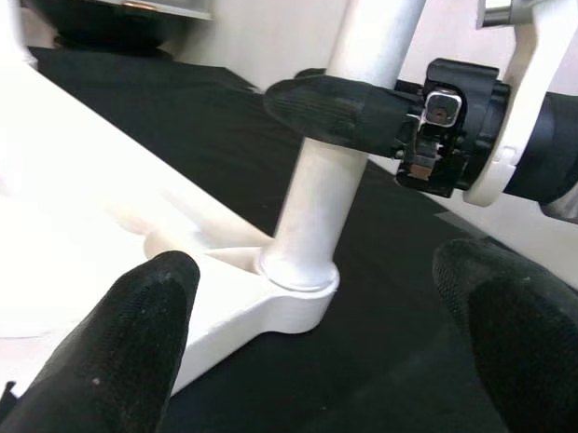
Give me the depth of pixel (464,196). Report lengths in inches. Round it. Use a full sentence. Pixel (464,196) lies at roughly 7 inches from the camera.
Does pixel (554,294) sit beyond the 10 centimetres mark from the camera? No
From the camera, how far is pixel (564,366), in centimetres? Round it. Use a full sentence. Measured from the camera, pixel (564,366) is 6 centimetres away.
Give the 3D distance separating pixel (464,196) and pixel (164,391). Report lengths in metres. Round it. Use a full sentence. The actual distance between pixel (464,196) and pixel (164,391) is close to 0.16 metres.
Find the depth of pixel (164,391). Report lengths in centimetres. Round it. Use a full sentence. From where the picture was taken, pixel (164,391) is about 7 centimetres away.
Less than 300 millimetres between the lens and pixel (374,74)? Yes
